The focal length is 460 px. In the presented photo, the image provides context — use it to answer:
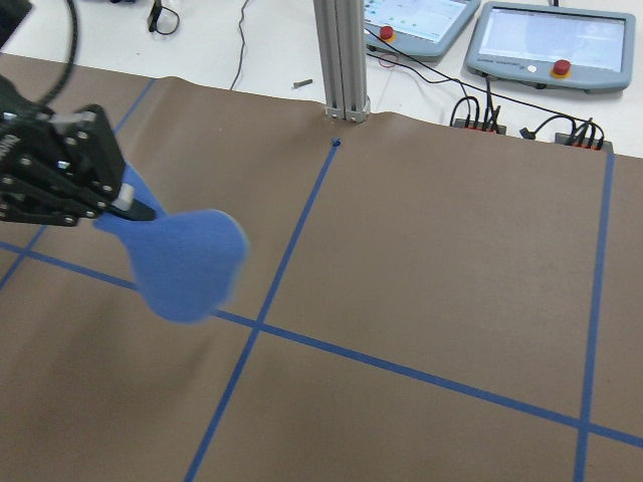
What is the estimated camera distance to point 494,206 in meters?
0.659

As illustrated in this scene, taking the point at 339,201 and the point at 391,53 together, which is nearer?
the point at 339,201

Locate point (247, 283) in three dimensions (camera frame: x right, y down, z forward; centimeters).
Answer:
(-10.3, 6.1, 64.1)

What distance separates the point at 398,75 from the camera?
97.0 cm

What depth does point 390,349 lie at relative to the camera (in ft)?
1.872

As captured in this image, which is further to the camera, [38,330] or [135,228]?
[38,330]

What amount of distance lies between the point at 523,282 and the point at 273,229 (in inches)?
13.70

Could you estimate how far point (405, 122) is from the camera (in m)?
0.760

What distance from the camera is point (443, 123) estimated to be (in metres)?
0.891

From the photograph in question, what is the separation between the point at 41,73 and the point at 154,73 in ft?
0.764

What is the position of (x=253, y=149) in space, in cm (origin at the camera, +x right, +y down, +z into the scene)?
(-11.4, -15.0, 77.0)

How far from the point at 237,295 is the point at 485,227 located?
1.162ft

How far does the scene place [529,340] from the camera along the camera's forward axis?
55.7cm

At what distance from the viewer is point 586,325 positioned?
55.8cm

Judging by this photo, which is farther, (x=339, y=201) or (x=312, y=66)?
(x=312, y=66)

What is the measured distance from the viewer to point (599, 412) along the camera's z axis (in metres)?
0.508

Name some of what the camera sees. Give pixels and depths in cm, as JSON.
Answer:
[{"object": "aluminium post", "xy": [342, 55], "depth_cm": 66.9}]

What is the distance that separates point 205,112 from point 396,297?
1.588 feet
